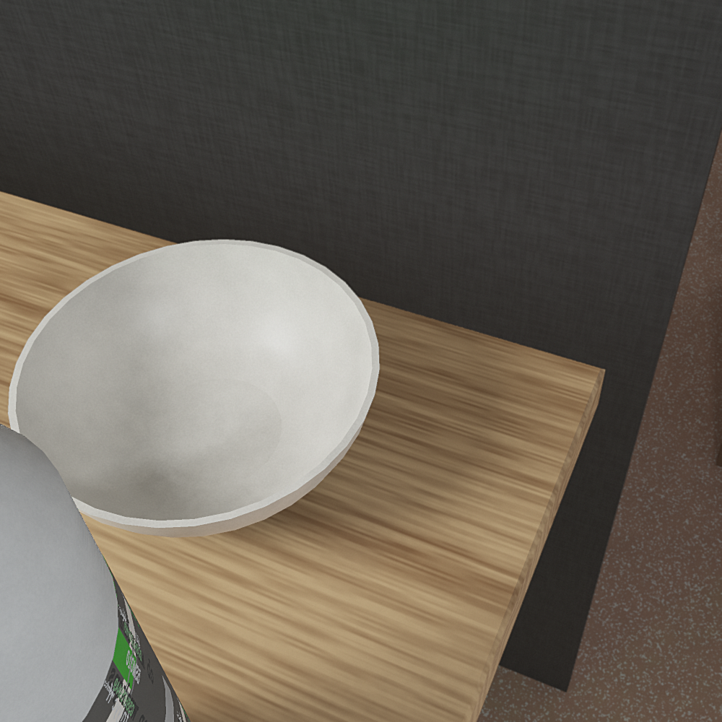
[request] which one closer to camera, pixel <175, 149> or pixel <627, 620>?
[reply] pixel <175, 149>
[request] How far is the bowl seen at <197, 385> from where the picture was taken in mm? Digits only.
[reply] 451
[request] Is pixel <118, 354> in excess of 1000 millimetres from the lens? Write 1 for yes and 0 for no.
[reply] 0
[request] camera to pixel <609, 652> distance pls
[mm] Digits only.
[reply] 1322
[request] Estimate how far from the lens pixel <37, 311> is. [mm] Digits only.
[reply] 494
